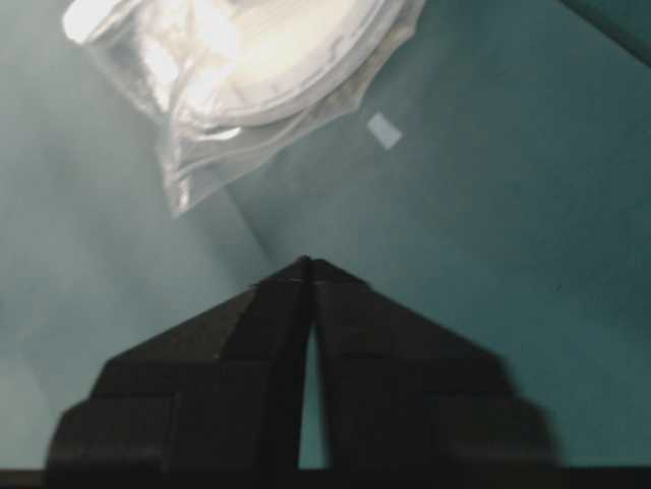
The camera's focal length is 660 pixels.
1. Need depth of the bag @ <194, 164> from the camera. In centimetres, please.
34.8
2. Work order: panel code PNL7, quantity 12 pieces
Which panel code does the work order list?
PNL7
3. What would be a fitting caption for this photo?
A dark gripper reaches over a teal surface towards a round item in clear plastic.
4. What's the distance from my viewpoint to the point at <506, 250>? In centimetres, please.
26.2
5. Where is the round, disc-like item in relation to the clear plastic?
The round item is inside the clear plastic bag.
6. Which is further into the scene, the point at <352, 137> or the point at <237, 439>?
point at <352, 137>
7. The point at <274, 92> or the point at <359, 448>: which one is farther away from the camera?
point at <274, 92>
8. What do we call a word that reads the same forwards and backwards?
A word that reads the same in both directions is called a palindrome.
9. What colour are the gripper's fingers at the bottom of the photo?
The gripper's fingers are black.
